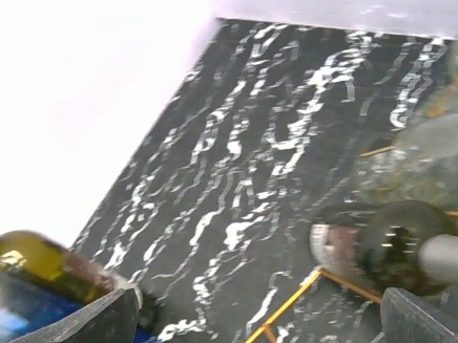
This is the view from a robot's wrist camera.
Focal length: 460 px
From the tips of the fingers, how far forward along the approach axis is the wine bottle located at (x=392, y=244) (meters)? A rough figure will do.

Approximately 0.11 m.

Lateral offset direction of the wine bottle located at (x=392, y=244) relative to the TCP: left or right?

Right.

